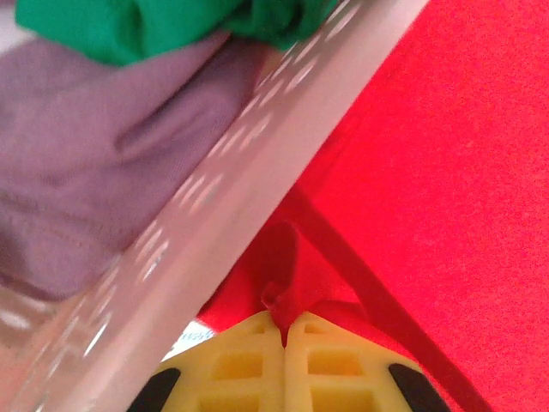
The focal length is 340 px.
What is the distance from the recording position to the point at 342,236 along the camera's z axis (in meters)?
0.148

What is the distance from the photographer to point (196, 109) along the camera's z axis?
0.359ft

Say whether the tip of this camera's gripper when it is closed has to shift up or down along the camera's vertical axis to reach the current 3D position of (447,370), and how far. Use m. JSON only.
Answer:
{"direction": "down", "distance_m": 0.052}

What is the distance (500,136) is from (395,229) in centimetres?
8.6

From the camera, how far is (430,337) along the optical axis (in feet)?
0.557

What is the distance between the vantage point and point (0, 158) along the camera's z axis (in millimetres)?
96

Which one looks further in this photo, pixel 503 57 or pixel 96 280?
pixel 503 57

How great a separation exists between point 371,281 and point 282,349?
94 mm

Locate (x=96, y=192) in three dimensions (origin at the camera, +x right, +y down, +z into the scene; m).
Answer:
(-0.057, -0.004, 0.105)

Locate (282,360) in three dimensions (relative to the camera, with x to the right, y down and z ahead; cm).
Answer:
(0.1, 3.1, 6.7)

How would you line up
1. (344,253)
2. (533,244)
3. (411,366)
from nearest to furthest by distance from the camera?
(411,366)
(344,253)
(533,244)

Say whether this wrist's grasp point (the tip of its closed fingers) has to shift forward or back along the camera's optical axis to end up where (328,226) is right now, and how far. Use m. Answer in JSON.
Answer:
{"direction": "forward", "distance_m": 0.051}

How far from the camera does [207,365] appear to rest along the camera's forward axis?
6.7cm

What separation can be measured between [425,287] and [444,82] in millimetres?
103

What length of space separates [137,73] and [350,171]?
92 millimetres

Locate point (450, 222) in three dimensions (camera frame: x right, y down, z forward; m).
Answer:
(0.090, 0.008, 0.172)

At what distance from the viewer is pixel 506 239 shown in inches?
7.42

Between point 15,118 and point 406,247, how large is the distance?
0.526 feet

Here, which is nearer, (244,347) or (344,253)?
(244,347)

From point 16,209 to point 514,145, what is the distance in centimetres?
23.3

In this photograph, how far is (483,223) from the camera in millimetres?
181

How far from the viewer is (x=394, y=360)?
6.5 cm

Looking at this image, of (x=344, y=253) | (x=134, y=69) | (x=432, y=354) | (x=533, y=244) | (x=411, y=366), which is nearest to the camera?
(x=411, y=366)

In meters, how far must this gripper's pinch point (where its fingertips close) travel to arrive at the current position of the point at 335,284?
0.058

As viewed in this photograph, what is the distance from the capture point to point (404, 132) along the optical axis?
158mm

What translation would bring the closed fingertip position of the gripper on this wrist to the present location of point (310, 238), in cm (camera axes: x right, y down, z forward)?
(1.2, -2.1, 4.8)

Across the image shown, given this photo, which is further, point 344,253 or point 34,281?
point 344,253
